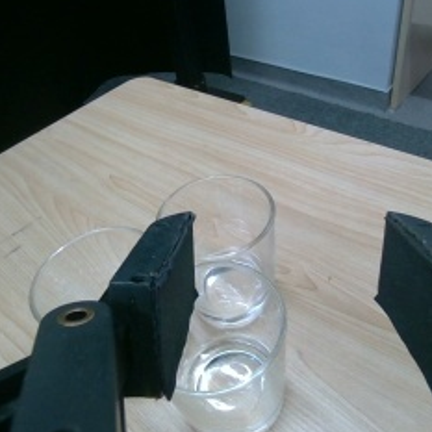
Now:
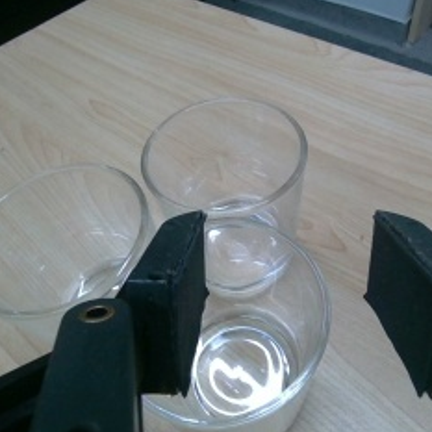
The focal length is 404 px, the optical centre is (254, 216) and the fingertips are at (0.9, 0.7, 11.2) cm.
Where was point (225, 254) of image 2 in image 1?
[220, 296]
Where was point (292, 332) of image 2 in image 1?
[270, 350]
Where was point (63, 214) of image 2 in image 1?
[91, 268]
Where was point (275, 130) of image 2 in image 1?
[257, 196]
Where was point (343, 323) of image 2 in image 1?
[314, 345]
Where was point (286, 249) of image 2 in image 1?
[266, 288]
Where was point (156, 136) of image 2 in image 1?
[166, 204]
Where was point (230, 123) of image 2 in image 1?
[223, 192]
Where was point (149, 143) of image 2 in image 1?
[160, 210]
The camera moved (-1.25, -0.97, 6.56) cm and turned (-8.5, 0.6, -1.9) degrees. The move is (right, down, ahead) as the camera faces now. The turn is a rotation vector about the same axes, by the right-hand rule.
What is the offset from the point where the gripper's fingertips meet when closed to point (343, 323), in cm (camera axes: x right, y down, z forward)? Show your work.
Same point in image 1: (314, 345)
Lens distortion: small
With the camera's turn undone = (314, 345) rotated by (8.5, -0.6, 1.9) degrees = (304, 283)
Parallax in y = 283 − 323 = -40 px
Pixels from centre = 283 − 216 = 67 px
Depth = (focal length × move down − pixels from centre × move ahead) ÷ parallax = (404 × (-0.97) − 67 × 6.56) ÷ (-40) = (-391.88 − 439.52) ÷ (-40) = -831.4 ÷ (-40) = 20.8 cm
Right of the camera = (x − centre x) × depth ÷ focal length = (343 − 254) × 20.8 ÷ 404 = 4.6 cm
Down from the camera = (y − centre y) × depth ÷ focal length = (323 − 216) × 20.8 ÷ 404 = 5.5 cm
From the fingertips = (right, down, depth) − fingertips = (4.6, 5.5, 20.8) − (0.9, 0.7, 11.2) = (3.7, 4.8, 9.6) cm
Between the fingers? no
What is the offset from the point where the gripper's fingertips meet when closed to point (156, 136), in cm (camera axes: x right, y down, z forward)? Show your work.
Same point in image 1: (166, 204)
Lens distortion: small
With the camera's turn undone = (166, 204) rotated by (8.5, -0.6, 1.9) degrees = (162, 140)
Parallax in x = 162 − 156 = 6 px, too small to triangulate
Depth ≈ 18.7 cm
Right of the camera = (x − centre x) × depth ÷ focal length = (156 − 254) × 18.7 ÷ 404 = -4.5 cm
Down from the camera = (y − centre y) × depth ÷ focal length = (136 − 216) × 18.7 ÷ 404 = -3.7 cm
From the fingertips = (right, down, depth) − fingertips = (-4.5, -3.7, 18.7) − (0.9, 0.7, 11.2) = (-5.4, -4.4, 7.5) cm
Between the fingers? no
